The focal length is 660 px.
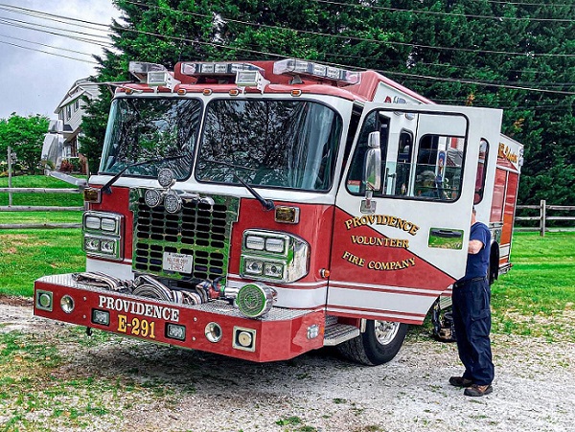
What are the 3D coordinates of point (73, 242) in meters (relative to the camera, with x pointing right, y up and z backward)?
(-4.67, -0.59, -14.46)

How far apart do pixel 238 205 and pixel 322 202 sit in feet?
2.29

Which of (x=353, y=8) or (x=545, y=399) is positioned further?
(x=353, y=8)

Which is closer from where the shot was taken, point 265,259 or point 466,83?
point 265,259

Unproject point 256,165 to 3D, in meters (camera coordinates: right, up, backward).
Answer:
(-0.26, 0.43, -5.60)

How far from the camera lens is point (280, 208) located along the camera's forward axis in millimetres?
5293

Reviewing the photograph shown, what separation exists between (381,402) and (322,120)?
2400 mm

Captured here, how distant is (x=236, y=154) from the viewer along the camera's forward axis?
18.7 feet

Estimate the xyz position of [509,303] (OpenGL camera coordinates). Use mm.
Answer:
(3437, -1351, -10273)

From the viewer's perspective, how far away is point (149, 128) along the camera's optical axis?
6109 millimetres

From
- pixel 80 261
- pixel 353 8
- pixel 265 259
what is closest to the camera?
pixel 265 259

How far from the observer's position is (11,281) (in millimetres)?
9961

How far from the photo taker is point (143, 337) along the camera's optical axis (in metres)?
5.36

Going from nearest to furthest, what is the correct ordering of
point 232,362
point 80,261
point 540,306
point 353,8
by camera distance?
1. point 232,362
2. point 540,306
3. point 80,261
4. point 353,8

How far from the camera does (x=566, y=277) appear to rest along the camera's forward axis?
13.3 meters

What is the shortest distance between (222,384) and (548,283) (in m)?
8.61

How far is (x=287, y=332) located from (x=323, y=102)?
1898 mm

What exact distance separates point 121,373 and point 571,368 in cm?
453

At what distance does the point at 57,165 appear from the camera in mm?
5766

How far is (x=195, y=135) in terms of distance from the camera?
5.86 meters

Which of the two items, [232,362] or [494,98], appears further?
[494,98]

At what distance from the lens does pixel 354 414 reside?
5.21 metres

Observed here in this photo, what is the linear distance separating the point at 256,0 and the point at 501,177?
53.0 ft
